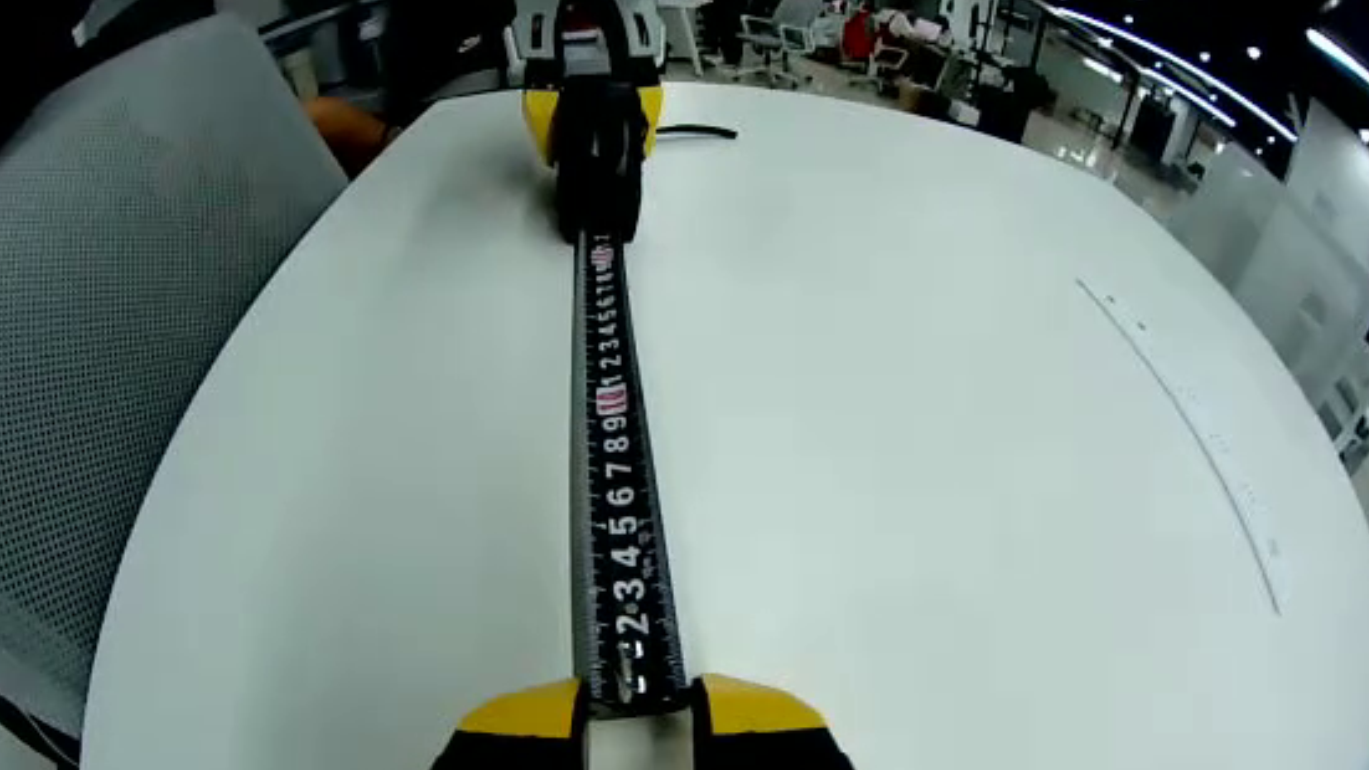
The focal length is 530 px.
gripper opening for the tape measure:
2.6 cm
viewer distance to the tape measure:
12.3 cm
